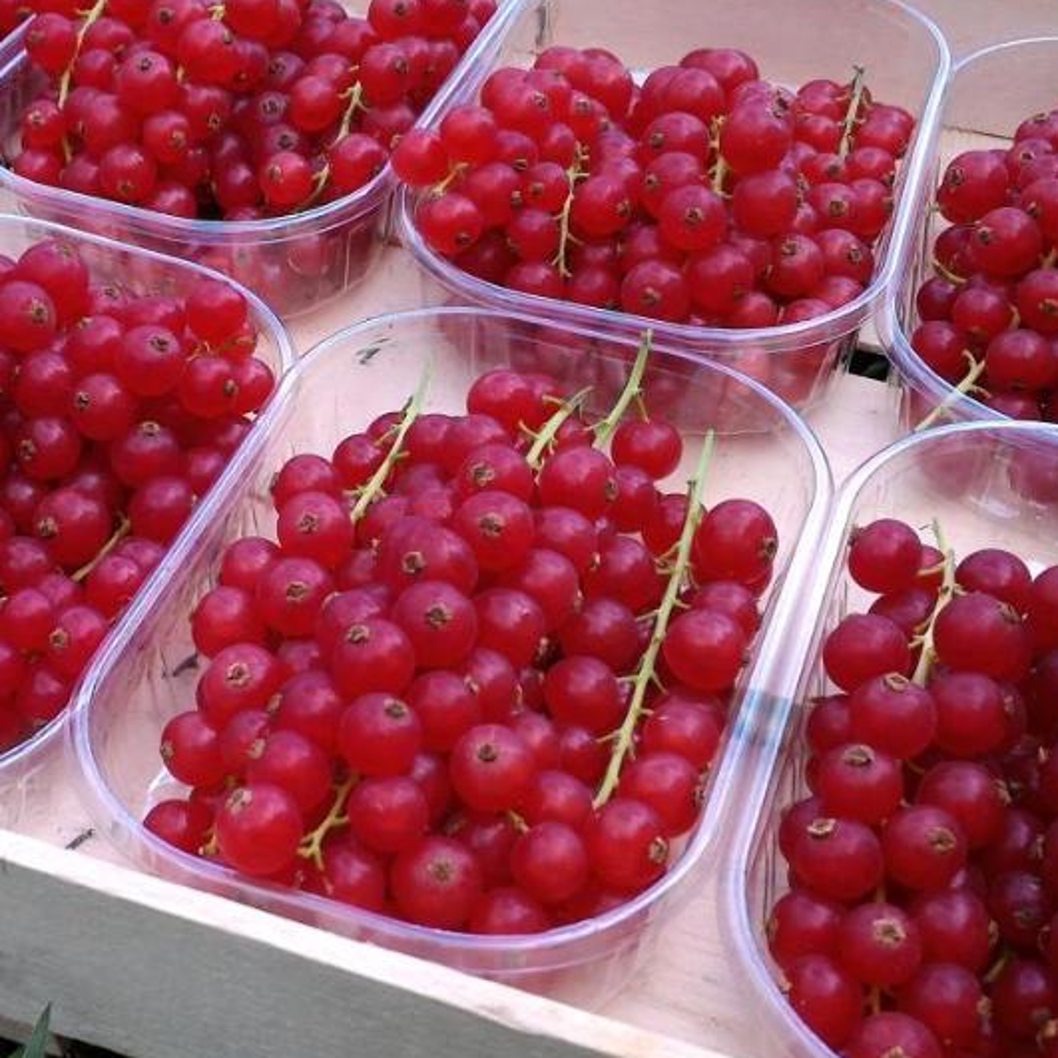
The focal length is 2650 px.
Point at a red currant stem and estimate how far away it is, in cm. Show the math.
Location: (658, 630)
Endpoints: (600, 805), (712, 431)
Span in the image = √((712 − 600)² + (805 − 431)²) = 390 px
Actual span ≈ 6.0 cm
Depth = focal length × actual span ÷ span in the image = 2650 × 6.0 ÷ 390 = 40.8 cm
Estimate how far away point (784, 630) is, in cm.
41.5
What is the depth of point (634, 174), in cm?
47.6
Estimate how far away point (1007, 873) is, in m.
0.38
